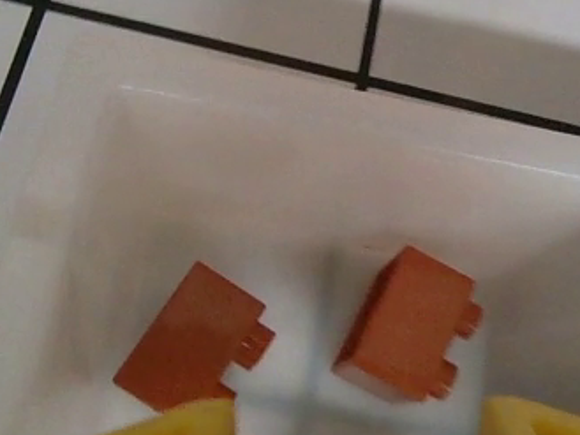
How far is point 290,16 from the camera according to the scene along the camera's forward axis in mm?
219

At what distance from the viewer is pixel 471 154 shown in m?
0.127

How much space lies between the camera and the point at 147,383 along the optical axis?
15.3 centimetres

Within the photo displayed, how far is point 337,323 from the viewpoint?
0.628 ft

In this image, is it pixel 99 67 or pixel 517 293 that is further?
pixel 517 293

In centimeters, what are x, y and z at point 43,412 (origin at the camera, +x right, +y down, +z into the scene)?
(-4.0, 3.2, 11.9)

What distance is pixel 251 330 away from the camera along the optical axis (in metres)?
0.159

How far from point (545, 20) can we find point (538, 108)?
34mm

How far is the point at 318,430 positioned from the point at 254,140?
0.288ft

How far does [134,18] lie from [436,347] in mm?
132

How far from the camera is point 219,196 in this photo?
6.33 inches

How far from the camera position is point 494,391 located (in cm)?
18.3

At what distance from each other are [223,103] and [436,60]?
117 millimetres

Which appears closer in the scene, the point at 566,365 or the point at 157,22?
the point at 566,365

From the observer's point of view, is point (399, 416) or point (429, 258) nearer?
point (429, 258)

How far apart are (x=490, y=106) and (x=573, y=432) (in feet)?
0.510

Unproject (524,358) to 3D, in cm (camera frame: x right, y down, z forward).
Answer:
(5.7, 3.4, 16.8)

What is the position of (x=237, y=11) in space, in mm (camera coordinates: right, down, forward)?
(-16, -65, 217)

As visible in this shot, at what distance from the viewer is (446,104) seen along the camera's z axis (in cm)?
21.7

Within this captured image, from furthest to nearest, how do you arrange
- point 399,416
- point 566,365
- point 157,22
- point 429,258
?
point 157,22 → point 399,416 → point 429,258 → point 566,365

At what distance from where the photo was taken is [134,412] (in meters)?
0.180

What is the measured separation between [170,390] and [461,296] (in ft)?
0.228

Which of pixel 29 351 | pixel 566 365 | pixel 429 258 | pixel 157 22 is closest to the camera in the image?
pixel 29 351
